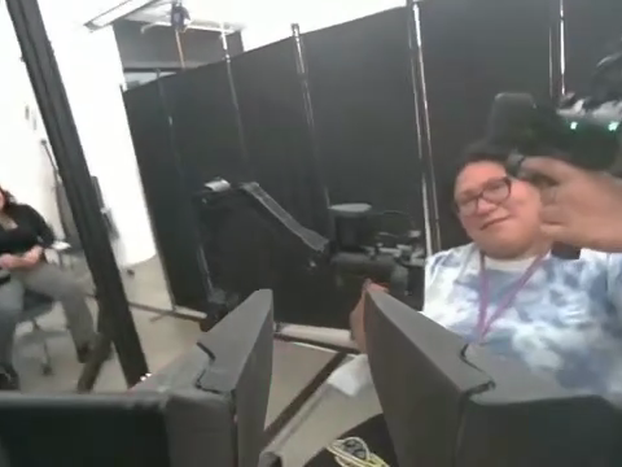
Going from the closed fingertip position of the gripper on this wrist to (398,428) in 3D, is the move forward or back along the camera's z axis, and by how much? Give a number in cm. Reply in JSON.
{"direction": "back", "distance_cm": 2.5}

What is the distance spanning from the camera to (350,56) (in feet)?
6.294

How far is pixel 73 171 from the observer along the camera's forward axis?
2.058 feet

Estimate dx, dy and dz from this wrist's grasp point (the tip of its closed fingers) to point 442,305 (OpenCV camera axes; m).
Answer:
(0.261, 0.125, 0.755)

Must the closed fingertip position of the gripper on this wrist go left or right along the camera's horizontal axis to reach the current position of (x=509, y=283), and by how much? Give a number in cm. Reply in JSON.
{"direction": "right", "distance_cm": 36.8}

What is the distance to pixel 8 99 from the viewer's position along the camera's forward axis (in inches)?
135.07

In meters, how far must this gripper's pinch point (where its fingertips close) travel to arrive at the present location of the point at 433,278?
0.835

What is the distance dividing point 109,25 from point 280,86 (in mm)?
2030

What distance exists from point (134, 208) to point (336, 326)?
2.230m

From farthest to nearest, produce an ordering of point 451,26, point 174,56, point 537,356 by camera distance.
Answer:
point 174,56 → point 451,26 → point 537,356

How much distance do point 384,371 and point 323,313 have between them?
102.65 inches

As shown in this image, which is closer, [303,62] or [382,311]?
[382,311]

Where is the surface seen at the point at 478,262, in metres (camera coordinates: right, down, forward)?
(0.332, 0.058, 0.858)

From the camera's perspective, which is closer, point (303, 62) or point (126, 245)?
point (303, 62)

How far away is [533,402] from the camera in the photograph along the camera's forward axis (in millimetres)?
49

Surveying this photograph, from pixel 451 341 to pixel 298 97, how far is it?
2154mm

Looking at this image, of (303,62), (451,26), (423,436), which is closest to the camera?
(423,436)

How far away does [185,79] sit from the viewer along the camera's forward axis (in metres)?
2.423

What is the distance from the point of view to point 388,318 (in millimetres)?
89

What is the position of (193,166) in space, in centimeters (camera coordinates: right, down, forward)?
(-75.4, -42.7, 264.9)

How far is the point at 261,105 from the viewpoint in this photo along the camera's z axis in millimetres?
2235

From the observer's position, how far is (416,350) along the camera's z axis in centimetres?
7.6

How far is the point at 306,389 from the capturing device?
6.997 ft

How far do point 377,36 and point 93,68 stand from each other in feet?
8.590

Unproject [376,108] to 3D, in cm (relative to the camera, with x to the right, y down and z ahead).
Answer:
(29.6, -57.2, 195.0)

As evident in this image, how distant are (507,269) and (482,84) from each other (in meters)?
1.172
